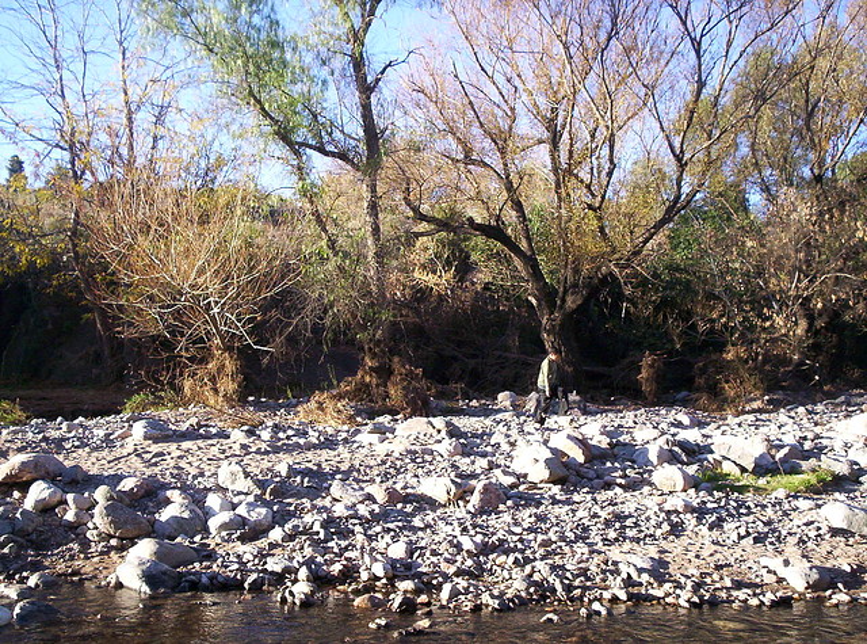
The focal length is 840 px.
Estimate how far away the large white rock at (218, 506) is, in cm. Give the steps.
Opposite edges: (204, 510), (230, 501)
True size ≈ 27.9 cm
Size in the image = √((230 - 204)² + (510 - 501)²) = 28 px
Depth = focal length · true size / size in the image = 840 · 27.9 / 28 = 837.0 cm
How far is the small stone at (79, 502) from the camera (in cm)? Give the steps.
Opposite edges: (65, 501), (93, 502)
True size ≈ 27.9 cm
Size in the image = √((93 - 65)² + (502 - 501)²) = 28 px
Depth = focal length · true size / size in the image = 840 · 27.9 / 28 = 837.0 cm
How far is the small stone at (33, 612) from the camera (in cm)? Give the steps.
Opposite edges: (12, 612), (59, 612)
True size ≈ 34.6 cm
Size in the image = 59 - 12 = 47 px
Depth = focal length · true size / size in the image = 840 · 34.6 / 47 = 618.4 cm
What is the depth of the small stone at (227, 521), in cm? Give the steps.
Opposite edges: (207, 527), (242, 519)
True size ≈ 34.0 cm
Size in the image = √((242 - 207)² + (527 - 519)²) = 36 px
Depth = focal length · true size / size in the image = 840 · 34.0 / 36 = 793.3 cm
